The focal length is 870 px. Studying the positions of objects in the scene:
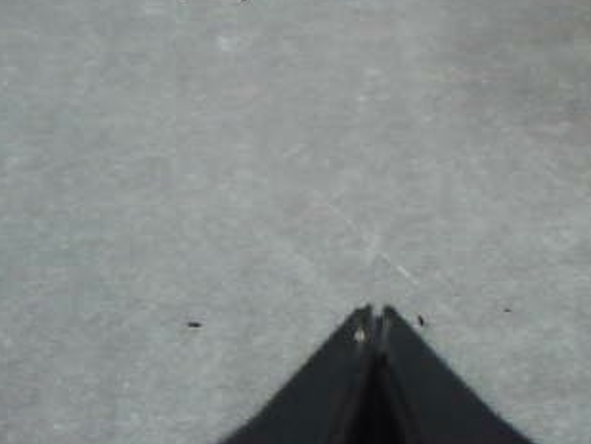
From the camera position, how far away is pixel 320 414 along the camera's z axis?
9.7cm

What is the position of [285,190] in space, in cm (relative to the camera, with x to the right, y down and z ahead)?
(-0.4, -1.2, 33.1)

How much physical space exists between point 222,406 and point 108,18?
0.265m

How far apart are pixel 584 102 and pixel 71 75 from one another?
0.761ft

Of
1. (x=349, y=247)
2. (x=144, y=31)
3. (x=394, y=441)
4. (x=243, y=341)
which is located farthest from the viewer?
(x=144, y=31)

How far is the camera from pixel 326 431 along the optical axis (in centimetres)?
9.3

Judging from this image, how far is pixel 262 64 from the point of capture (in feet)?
1.336

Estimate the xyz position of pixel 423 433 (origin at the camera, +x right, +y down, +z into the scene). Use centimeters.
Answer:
(1.3, 2.2, 9.2)

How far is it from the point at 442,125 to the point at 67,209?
15.1cm

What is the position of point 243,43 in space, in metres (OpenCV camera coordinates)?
(-0.025, -0.088, 0.424)

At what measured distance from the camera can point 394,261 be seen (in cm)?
29.5

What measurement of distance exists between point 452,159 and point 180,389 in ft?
0.464

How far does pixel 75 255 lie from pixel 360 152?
0.114 m

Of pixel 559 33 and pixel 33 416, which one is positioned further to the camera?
pixel 559 33

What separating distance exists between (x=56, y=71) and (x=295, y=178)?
145mm

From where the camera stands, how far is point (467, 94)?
0.374 m

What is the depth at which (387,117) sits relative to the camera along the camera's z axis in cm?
36.3

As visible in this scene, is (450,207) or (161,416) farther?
(450,207)

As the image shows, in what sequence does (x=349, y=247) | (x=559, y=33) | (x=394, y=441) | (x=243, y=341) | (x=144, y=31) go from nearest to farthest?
1. (x=394, y=441)
2. (x=243, y=341)
3. (x=349, y=247)
4. (x=559, y=33)
5. (x=144, y=31)

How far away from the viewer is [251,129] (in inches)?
14.33

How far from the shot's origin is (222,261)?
0.303m

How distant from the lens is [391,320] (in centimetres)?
12.6

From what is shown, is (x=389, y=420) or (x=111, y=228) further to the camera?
(x=111, y=228)
